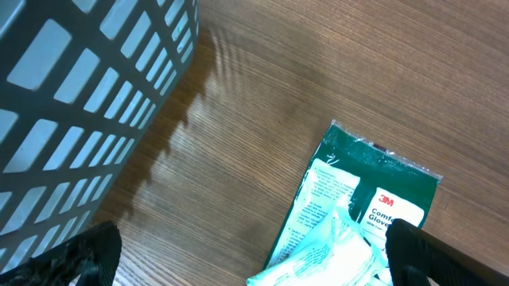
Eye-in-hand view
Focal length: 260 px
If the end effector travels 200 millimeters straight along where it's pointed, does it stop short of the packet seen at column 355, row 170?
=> No.
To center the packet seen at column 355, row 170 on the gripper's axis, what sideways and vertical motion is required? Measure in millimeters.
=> The alignment correction needed for the packet seen at column 355, row 170 in the tool frame is 106 millimeters right and 74 millimeters down.
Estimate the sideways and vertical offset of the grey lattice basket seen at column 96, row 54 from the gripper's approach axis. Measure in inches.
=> In the end effector's frame, pointing the fingers straight at the grey lattice basket seen at column 96, row 54 calls for a shift of 2.9 inches left and 2.2 inches up.
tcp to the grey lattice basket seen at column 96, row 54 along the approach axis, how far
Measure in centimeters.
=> The grey lattice basket seen at column 96, row 54 is 5.7 centimeters ahead.
